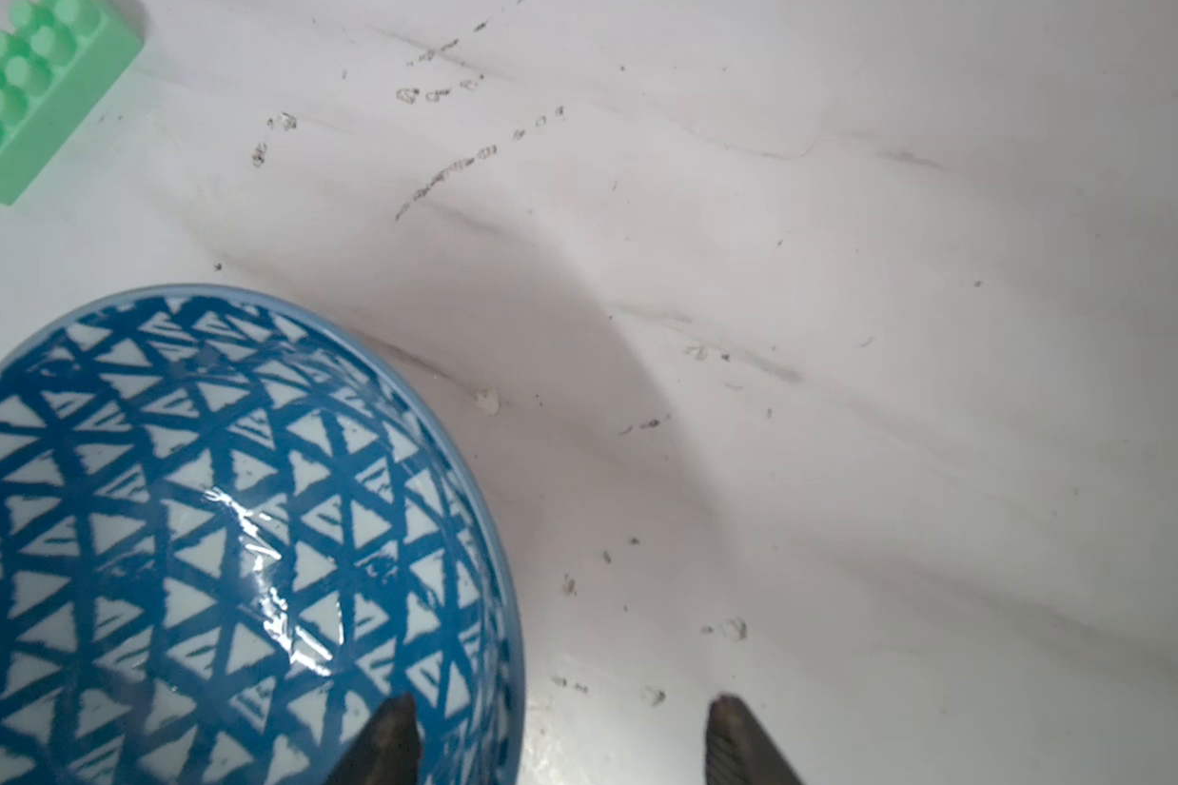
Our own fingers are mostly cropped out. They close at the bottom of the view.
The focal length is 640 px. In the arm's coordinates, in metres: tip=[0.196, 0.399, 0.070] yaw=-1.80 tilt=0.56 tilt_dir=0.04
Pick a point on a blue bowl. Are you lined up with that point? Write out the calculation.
Blue bowl: at (160, 571)
Where the gripper would land: (586, 616)
Gap right in the picture: about -0.097 m
Gap up in the picture: about 0.011 m
Picture right, in the arm's axes = (cos(yaw), sin(yaw)) = (cos(-1.80), sin(-1.80)) = (-0.227, -0.974)
Picture up, in the arm's axes = (-sin(yaw), cos(yaw)) = (0.974, -0.227)
Move = gap right * picture right + gap up * picture up = -0.097 * (-0.227, -0.974) + 0.011 * (0.974, -0.227) = (0.033, 0.092) m
New position = tip + move = (0.196, 0.399) + (0.033, 0.092) = (0.229, 0.491) m
Length of the move = sqrt(0.033^2 + 0.092^2) = 0.098 m
Lined up (within 0.02 m)? 0.098 >= 0.02, so no
